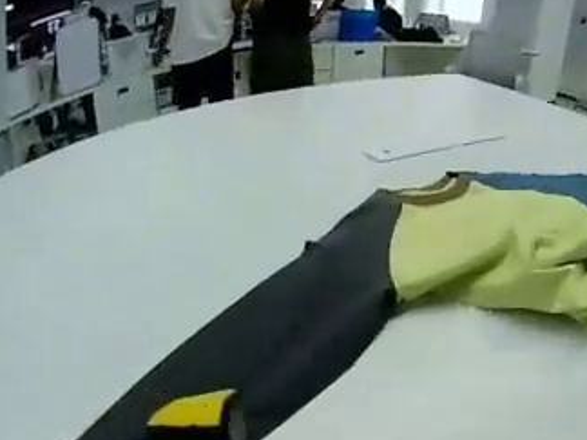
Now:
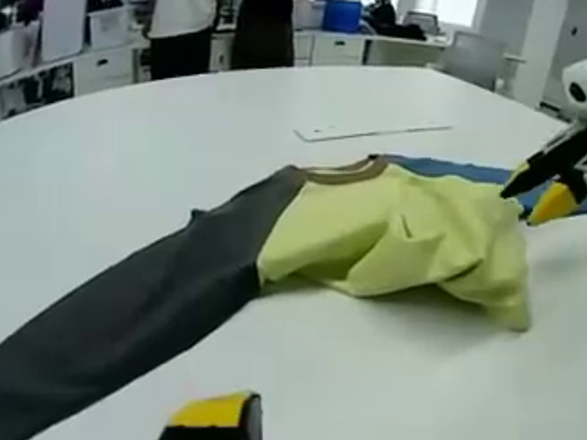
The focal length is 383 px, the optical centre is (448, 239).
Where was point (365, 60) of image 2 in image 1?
[385, 68]
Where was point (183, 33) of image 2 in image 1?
[205, 56]
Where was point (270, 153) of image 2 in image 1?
[352, 176]
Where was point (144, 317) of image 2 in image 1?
[294, 348]
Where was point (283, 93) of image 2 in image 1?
[335, 112]
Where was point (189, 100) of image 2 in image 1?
[242, 125]
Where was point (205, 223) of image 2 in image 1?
[326, 253]
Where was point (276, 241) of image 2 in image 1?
[400, 263]
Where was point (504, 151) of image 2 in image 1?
[556, 158]
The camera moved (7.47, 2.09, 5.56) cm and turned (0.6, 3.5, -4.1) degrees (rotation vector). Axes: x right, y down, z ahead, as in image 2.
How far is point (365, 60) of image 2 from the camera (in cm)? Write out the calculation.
Same point in image 1: (385, 68)
Lens distortion: too large to triangulate
Depth ≈ 254.2 cm
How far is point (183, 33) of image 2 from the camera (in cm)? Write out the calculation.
Same point in image 1: (205, 56)
Lens distortion: too large to triangulate
Depth ≈ 136.0 cm
